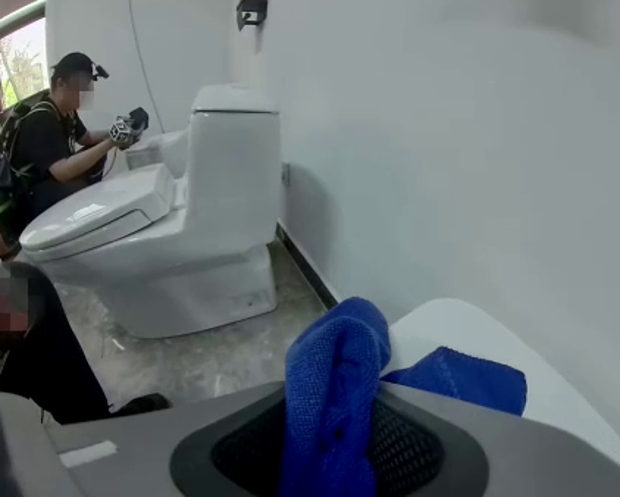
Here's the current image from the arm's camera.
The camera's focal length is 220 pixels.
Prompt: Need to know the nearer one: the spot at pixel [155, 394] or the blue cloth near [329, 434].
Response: blue cloth near [329, 434]

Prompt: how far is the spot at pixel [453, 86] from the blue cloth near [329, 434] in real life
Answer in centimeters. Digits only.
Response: 38.8

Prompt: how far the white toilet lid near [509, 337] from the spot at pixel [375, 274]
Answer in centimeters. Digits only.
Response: 37.4

